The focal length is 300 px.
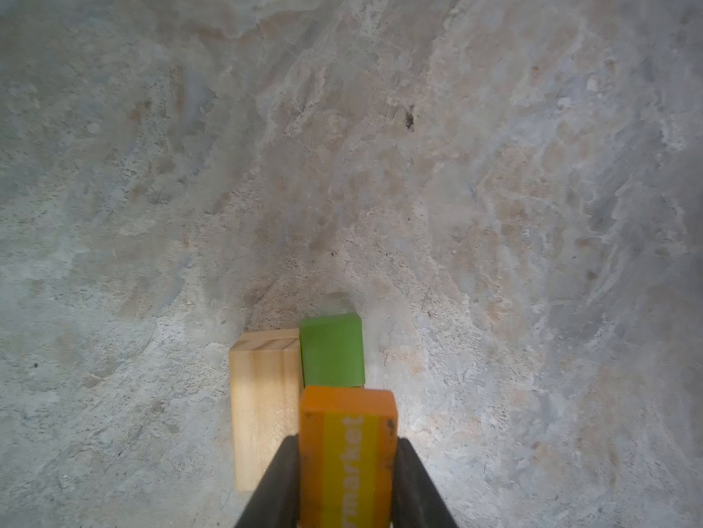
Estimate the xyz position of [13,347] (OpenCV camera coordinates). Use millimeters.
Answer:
(-168, 38, 137)

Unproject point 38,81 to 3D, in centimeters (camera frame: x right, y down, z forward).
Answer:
(-14.1, -7.7, 13.2)

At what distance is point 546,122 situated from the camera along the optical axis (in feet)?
0.515

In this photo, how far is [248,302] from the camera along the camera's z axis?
14.8 cm

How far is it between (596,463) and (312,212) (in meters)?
0.213

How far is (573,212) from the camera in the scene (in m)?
0.162

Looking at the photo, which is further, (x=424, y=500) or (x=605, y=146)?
(x=605, y=146)

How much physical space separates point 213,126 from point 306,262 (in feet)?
0.244

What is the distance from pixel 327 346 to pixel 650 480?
21.3 centimetres

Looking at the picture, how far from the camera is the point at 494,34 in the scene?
0.151 metres

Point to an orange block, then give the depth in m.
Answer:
(346, 425), 0.077 m

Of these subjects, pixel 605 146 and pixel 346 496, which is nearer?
pixel 346 496

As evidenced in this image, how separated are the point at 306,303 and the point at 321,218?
4.1 centimetres

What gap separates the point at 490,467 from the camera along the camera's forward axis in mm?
167

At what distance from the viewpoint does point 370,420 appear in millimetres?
77

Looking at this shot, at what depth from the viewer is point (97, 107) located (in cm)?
13.5

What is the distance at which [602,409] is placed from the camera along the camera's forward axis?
172mm

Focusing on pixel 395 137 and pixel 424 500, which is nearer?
pixel 424 500
